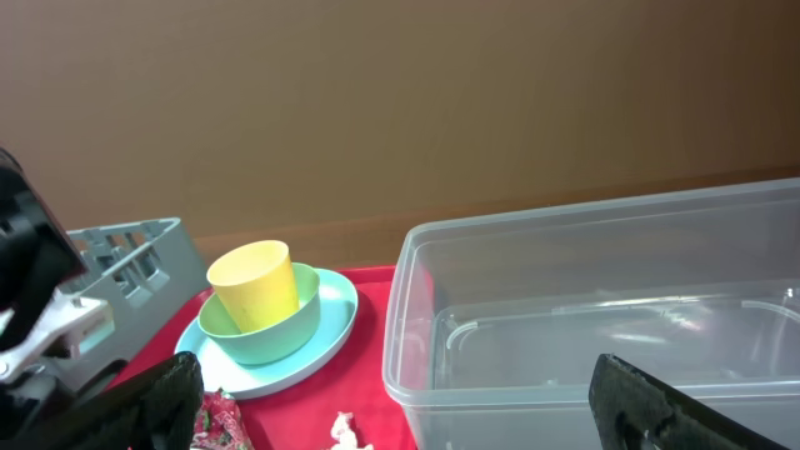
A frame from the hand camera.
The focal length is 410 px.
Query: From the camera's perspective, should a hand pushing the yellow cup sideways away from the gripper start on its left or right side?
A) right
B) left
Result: A
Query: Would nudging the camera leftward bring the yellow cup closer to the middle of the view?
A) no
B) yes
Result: B
